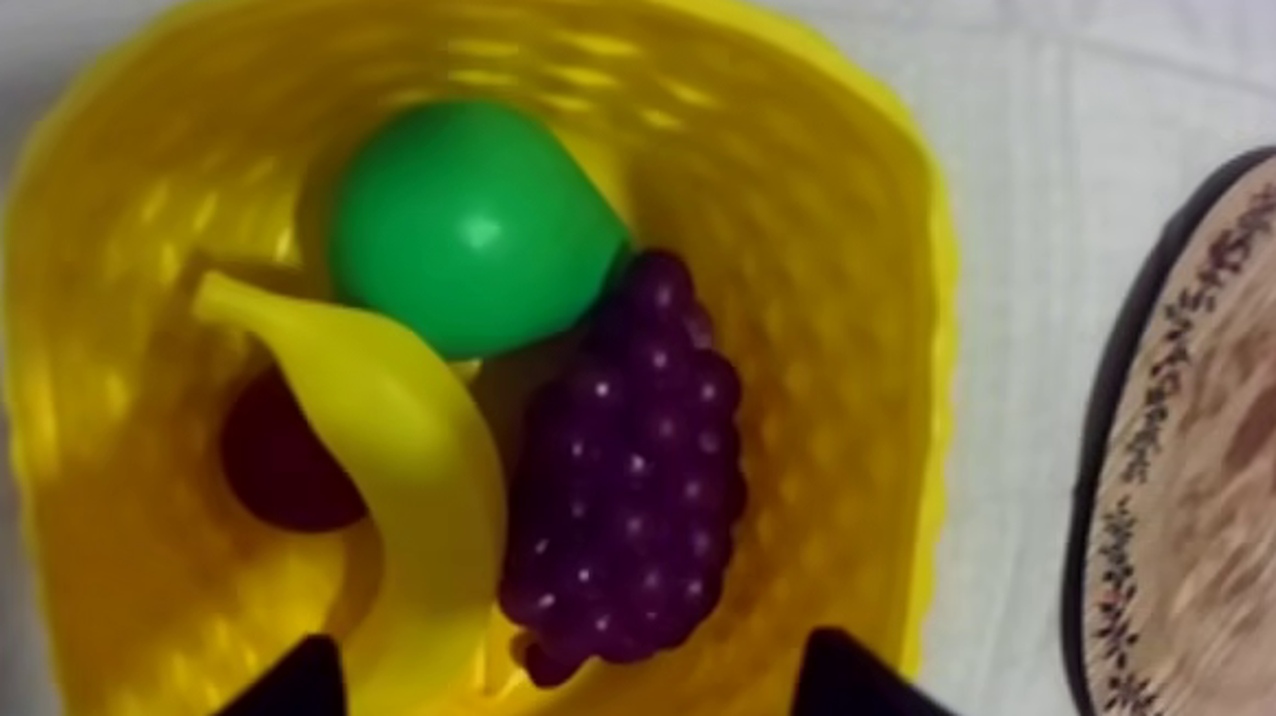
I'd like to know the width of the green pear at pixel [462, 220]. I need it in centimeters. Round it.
I'd put it at 7 centimeters.

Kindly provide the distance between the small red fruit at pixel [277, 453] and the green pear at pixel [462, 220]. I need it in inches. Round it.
It's about 3 inches.

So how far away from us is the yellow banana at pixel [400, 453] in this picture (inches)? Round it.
Looks like 8 inches.

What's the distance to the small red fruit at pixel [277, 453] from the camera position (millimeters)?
Depth: 219 millimeters.

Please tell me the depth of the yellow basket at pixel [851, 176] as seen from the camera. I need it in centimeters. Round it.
About 17 centimeters from the camera.

